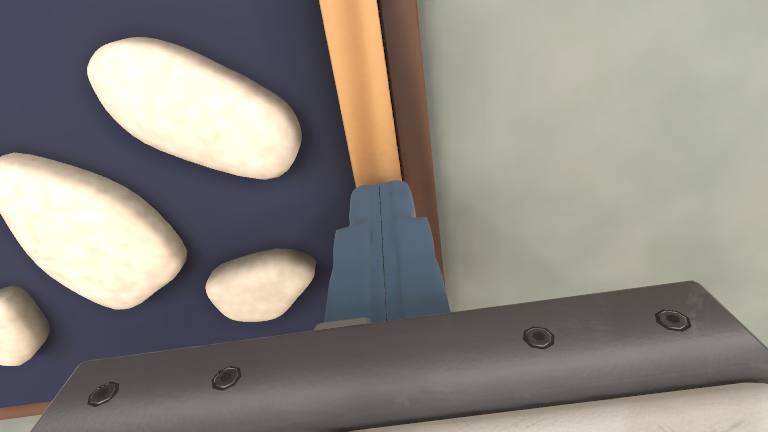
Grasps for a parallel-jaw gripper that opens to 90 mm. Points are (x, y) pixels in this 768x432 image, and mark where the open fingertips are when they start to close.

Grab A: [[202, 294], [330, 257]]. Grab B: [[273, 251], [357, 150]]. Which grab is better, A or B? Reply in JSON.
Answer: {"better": "A", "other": "finger_hits_object"}

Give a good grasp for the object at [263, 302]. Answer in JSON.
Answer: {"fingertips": [[254, 234], [276, 321]]}

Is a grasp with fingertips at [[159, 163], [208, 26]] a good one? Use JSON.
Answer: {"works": true}

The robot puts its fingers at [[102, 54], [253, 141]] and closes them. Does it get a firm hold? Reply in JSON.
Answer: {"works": false, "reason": "finger_hits_object"}

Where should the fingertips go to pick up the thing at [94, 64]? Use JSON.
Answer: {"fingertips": [[183, 174], [227, 36]]}

